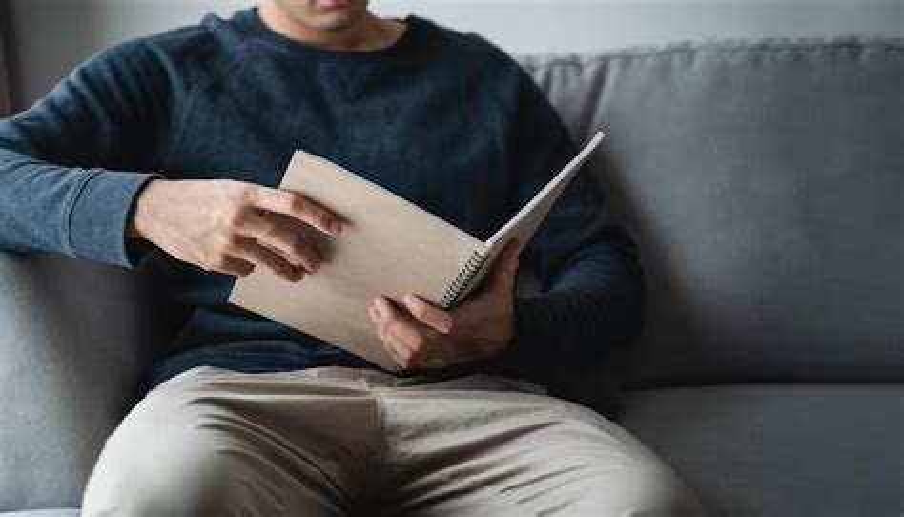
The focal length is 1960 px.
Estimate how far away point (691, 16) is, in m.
2.314
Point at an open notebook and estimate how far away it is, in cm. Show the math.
Position in the image: (382, 254)
Opposite edges: (229, 300), (595, 147)
Apparent span = √((595 − 229)² + (300 − 147)²) = 397 px
Physical span ≈ 33.0 cm
Depth = focal length × physical span / apparent span = 1960 × 33.0 / 397 = 162.9 cm
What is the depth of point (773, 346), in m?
2.035
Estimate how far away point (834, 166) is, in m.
2.052
